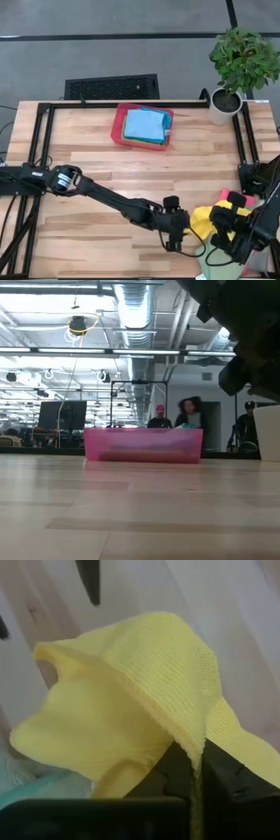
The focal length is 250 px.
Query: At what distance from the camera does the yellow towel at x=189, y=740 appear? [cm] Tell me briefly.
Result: I'd estimate 9.2 cm.
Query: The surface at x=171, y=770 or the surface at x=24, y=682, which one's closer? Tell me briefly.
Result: The surface at x=171, y=770, by the look of it.
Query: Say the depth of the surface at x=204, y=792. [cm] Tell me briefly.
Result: It's roughly 8.0 cm from the lens.
